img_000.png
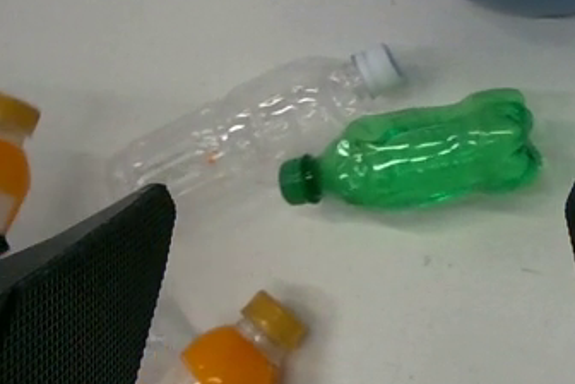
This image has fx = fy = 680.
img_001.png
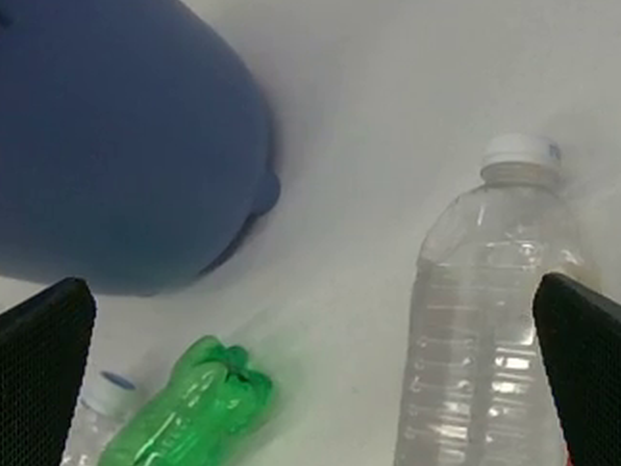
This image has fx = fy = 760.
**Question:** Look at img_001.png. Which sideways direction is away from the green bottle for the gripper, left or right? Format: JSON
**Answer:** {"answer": "right"}

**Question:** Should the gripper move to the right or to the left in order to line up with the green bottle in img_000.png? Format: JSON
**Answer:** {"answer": "right"}

